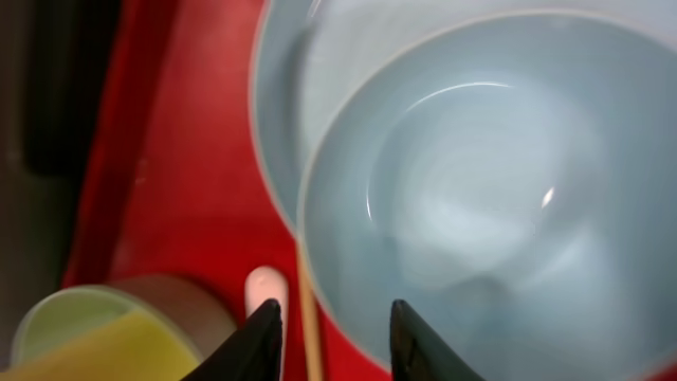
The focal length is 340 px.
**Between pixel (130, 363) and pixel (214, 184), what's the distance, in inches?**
Straight line: 3.4in.

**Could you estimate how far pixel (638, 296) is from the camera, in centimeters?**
Maybe 12.2cm.

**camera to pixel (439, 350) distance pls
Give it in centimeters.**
It's roughly 6.5cm from the lens.

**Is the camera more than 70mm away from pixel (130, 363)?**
yes

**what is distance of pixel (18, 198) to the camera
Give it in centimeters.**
Estimated at 17.8cm.

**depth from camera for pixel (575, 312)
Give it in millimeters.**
I'd estimate 129mm.

